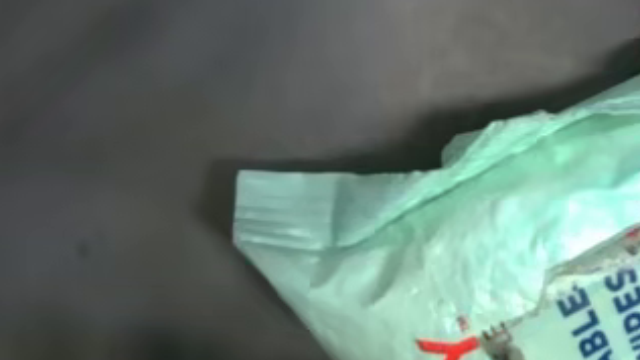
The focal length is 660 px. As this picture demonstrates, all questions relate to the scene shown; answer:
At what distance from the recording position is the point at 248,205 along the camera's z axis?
0.097m

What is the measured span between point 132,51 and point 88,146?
0.051ft

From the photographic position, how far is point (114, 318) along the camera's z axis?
4.16 inches

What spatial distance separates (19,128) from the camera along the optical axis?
0.102m

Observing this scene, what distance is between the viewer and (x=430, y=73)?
0.100 meters

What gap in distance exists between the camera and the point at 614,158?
85mm

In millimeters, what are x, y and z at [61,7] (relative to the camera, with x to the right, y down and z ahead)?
(-36, -24, 99)

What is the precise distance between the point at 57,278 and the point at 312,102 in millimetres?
48

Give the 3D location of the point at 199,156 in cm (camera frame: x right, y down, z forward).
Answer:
(-1.8, -0.3, 10.2)

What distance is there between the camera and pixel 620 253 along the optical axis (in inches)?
3.34

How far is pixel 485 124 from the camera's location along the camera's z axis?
101mm

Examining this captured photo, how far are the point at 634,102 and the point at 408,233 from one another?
0.119 ft

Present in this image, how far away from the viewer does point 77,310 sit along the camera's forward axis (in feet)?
0.346

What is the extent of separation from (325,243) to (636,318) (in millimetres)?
44

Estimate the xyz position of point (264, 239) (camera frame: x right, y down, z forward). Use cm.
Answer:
(-0.8, 0.8, 9.2)

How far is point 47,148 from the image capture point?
4.01 inches

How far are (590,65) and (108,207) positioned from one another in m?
0.077
